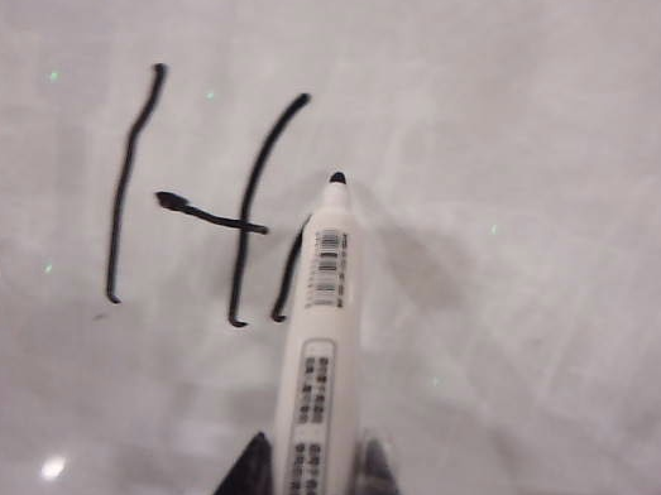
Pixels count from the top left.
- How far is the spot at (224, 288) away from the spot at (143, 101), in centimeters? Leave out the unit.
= 6.4
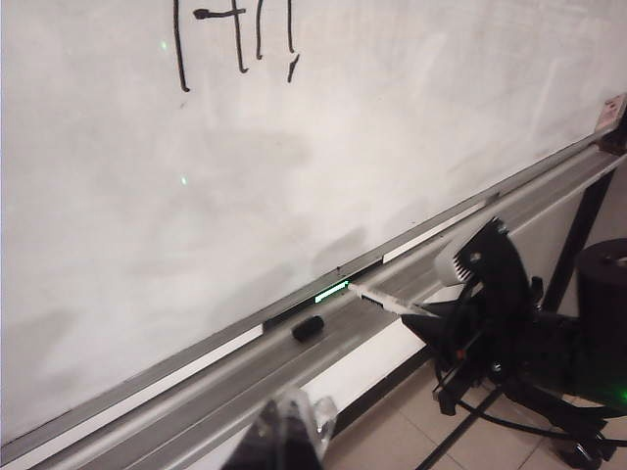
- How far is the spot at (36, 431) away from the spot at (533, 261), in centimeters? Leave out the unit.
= 121.7
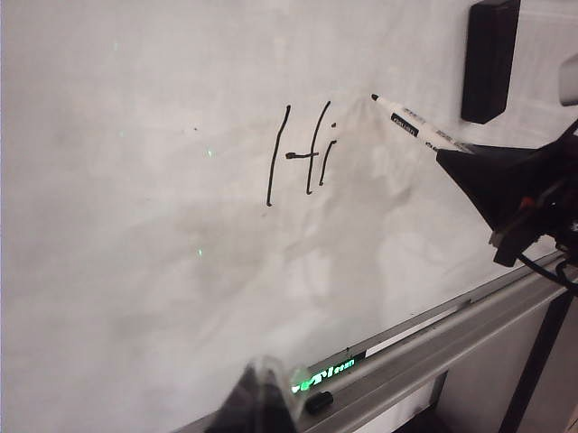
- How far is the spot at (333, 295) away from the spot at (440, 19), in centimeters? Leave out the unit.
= 30.1
